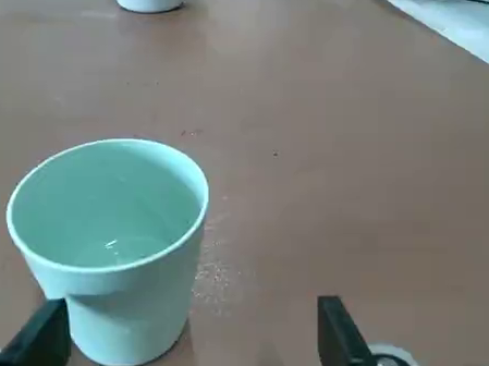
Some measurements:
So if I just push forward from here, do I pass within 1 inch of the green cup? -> Nope
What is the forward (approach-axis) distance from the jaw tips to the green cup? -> 2.5 inches
